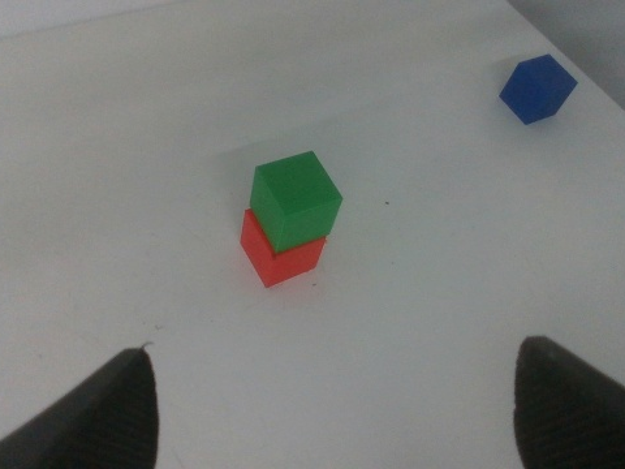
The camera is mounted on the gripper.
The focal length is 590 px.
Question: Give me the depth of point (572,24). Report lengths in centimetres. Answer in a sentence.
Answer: From the lens, point (572,24) is about 90.8 cm away.

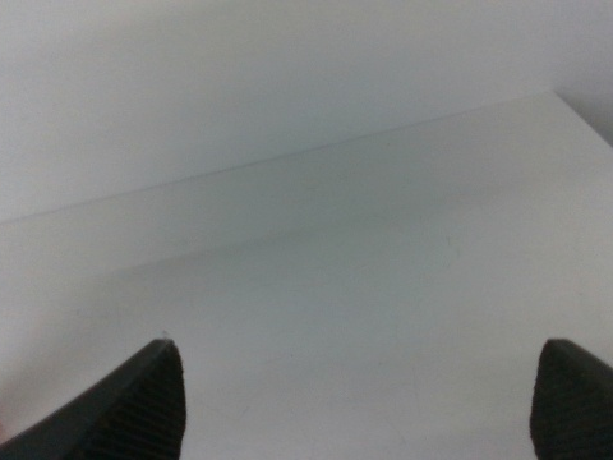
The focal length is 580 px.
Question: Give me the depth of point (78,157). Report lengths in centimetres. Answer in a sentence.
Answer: From the lens, point (78,157) is about 64.5 cm away.

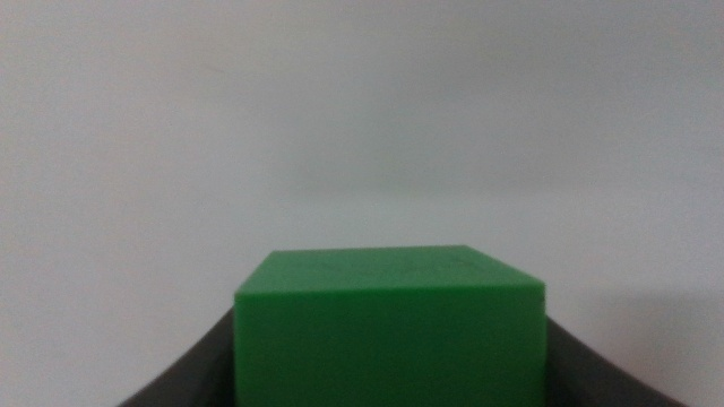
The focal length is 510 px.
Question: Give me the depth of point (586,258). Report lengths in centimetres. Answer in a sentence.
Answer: From the lens, point (586,258) is about 21.4 cm away.

